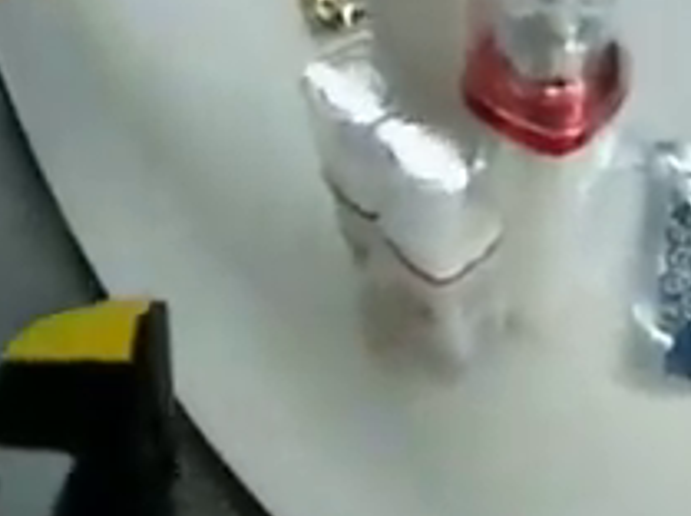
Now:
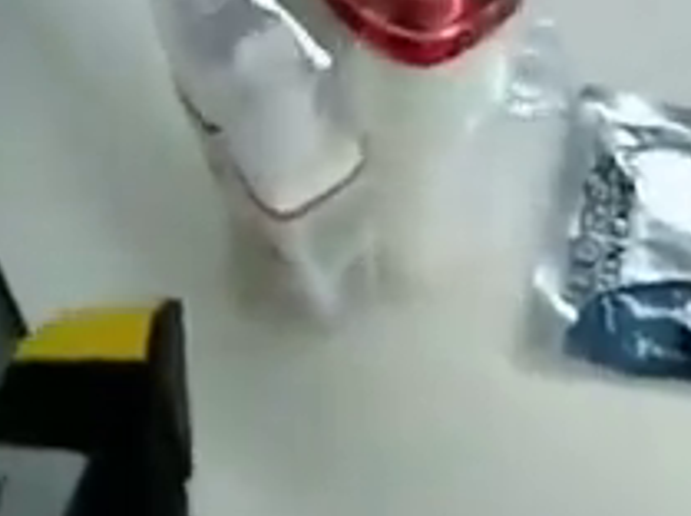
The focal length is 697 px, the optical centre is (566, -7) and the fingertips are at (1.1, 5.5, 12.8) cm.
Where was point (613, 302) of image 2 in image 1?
out of view
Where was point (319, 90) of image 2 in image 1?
[470, 180]
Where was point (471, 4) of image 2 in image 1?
[589, 104]
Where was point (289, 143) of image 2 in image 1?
[445, 225]
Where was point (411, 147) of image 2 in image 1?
[542, 218]
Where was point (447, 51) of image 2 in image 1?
[574, 142]
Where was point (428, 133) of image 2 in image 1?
[555, 206]
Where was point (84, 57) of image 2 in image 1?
[191, 144]
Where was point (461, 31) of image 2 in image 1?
[584, 127]
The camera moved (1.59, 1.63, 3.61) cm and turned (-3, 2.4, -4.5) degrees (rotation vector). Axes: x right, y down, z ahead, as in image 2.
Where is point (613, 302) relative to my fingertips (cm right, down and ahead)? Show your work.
Match in image 1: out of view, so can't triangulate
Depth by eye ≈ 21.4 cm
Right of the camera ≈ 1.6 cm
Down from the camera ≈ 10.2 cm
Offset = (right, down, depth) - fingertips = (1.6, 10.2, 21.4) - (1.1, 5.5, 12.8) = (0.5, 4.7, 8.6) cm
Is that point where the fingertips would close? no
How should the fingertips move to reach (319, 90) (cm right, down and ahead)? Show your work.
Match in image 1: (470, 180)
Lens distortion: too large to triangulate
Depth by eye ≈ 13.7 cm
Right of the camera ≈ -5.1 cm
Down from the camera ≈ 2.0 cm
Offset = (right, down, depth) - fingertips = (-5.1, 2.0, 13.7) - (1.1, 5.5, 12.8) = (-6.2, -3.5, 0.9) cm
Is that point where the fingertips would close? no
